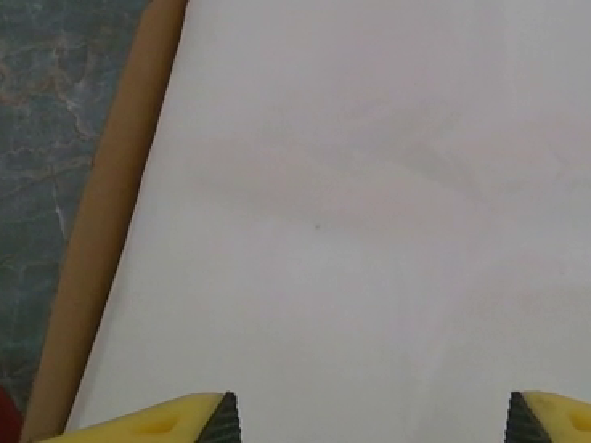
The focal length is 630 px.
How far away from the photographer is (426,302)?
0.587 feet

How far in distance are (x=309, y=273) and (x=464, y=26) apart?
9.3 centimetres

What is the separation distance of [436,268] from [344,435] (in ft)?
0.173

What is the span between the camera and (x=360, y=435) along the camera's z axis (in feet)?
0.571

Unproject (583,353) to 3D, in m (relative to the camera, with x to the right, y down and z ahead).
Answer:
(0.079, 0.036, 0.166)

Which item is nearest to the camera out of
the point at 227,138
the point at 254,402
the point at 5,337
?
the point at 254,402

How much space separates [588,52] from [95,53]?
19.4cm

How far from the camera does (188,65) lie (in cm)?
21.0

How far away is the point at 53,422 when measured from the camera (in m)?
0.183

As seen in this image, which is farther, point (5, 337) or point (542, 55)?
point (5, 337)

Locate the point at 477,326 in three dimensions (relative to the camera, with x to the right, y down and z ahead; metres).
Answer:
(0.051, 0.030, 0.174)

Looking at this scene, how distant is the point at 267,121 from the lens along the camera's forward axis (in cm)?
20.1

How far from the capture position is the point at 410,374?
175mm

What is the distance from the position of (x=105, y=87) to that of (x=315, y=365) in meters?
0.151

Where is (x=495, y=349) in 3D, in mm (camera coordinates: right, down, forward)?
(56, 36, 171)

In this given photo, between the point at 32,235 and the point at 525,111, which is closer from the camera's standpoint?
the point at 525,111

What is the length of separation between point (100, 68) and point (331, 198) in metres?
0.130

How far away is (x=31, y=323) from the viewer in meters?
0.244

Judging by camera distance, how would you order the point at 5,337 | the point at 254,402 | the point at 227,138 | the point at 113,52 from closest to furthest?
1. the point at 254,402
2. the point at 227,138
3. the point at 5,337
4. the point at 113,52

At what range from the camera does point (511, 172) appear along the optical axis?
184mm

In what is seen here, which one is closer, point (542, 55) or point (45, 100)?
point (542, 55)

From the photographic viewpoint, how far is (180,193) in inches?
7.89
